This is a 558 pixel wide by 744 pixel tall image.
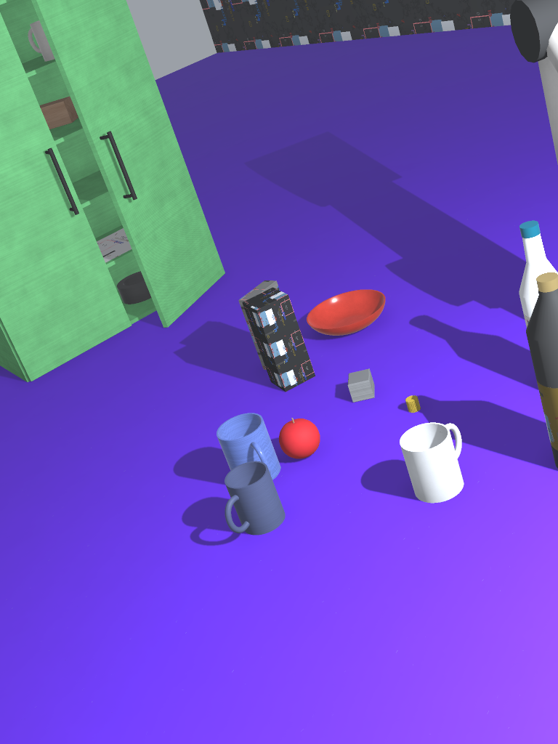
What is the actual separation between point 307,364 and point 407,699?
2.986 ft

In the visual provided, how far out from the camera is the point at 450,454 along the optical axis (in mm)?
1504

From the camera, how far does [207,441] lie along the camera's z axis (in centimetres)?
192.7

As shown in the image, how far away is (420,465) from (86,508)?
67.8 cm

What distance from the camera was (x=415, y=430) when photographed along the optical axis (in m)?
1.554

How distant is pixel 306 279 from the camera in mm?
2506

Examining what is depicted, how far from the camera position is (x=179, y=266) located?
8.379 ft

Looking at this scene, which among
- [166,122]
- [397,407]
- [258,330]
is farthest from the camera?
[166,122]

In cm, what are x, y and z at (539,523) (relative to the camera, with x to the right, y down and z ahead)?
(37.2, 21.6, 141.2)

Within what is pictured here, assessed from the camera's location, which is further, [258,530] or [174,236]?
[174,236]

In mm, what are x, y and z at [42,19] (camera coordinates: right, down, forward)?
(-519, -775, 2171)

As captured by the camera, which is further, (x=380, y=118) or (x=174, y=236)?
(x=380, y=118)

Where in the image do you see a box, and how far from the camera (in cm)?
[279, 338], 196.3 cm

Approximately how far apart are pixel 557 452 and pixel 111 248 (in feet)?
4.974

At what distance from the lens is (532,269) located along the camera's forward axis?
160.4cm

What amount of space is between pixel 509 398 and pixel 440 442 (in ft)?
0.761

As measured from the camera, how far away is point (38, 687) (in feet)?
4.716

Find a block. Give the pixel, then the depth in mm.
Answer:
[361, 385], 1861 mm

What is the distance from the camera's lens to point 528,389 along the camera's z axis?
1.730m
